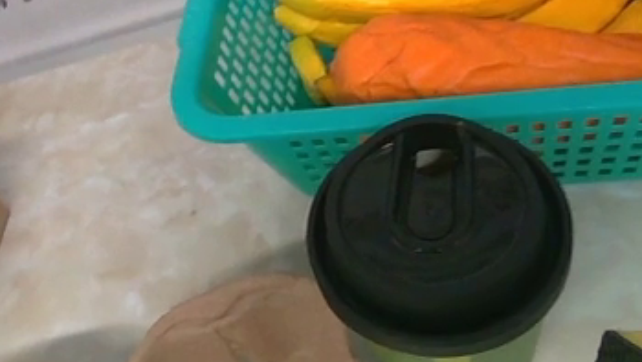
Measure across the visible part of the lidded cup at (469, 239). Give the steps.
Real size ≈ 8.5 cm
Edge pixels: (357, 335), (549, 172)
Size in the image = √((549 - 357)² + (335 - 172)²) = 252 px
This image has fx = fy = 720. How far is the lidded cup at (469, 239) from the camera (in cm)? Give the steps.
Distance from the camera = focal length × real size / size in the image = 720 × 8.5 / 252 = 24.3 cm
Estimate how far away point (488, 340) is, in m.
0.214
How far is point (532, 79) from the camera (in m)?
0.307
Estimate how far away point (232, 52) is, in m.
0.381
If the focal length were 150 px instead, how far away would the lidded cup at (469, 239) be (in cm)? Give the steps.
Distance from the camera = focal length × real size / size in the image = 150 × 8.5 / 252 = 5.1 cm
